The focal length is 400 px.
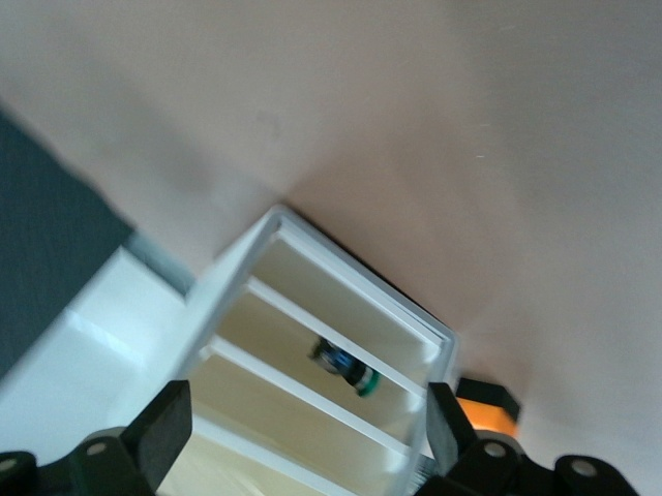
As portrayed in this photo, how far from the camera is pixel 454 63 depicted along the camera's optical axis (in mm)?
221

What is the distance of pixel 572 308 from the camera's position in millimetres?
349

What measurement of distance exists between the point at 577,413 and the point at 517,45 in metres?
0.51

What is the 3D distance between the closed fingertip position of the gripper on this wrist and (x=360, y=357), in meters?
0.28

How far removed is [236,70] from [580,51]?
0.740ft

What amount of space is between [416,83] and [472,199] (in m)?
0.10

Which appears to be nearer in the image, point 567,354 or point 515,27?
point 515,27

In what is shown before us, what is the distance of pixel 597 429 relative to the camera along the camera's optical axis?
1.748 feet

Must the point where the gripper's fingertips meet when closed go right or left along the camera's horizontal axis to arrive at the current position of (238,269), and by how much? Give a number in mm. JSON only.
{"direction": "left", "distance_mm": 82}

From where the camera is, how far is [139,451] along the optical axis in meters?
0.11

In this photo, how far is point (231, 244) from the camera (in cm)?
59.7

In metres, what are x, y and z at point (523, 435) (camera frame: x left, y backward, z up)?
(-0.332, -0.697, -0.321)

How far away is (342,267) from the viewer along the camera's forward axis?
0.45 m

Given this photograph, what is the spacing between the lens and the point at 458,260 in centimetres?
37.2

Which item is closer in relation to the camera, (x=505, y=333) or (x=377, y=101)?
(x=377, y=101)

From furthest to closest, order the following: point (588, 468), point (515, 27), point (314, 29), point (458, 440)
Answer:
point (314, 29)
point (515, 27)
point (458, 440)
point (588, 468)

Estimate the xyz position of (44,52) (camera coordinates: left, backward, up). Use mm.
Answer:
(291, -400, 201)

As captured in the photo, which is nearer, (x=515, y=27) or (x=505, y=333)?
(x=515, y=27)

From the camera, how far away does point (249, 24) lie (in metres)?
0.26

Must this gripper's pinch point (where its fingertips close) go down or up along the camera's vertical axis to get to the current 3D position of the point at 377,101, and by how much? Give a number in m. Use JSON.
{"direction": "up", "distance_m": 0.163}

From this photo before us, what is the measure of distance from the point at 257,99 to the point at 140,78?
0.427 ft

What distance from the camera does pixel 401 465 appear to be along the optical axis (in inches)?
16.86

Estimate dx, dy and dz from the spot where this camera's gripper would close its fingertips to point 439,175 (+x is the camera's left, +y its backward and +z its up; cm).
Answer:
(-8.7, -13.1, 11.9)

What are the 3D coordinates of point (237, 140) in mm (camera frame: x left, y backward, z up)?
(91, -374, 105)

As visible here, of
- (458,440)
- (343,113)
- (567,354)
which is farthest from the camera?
(567,354)

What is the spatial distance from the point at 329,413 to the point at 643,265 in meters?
0.30

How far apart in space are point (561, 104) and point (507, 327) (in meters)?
0.27
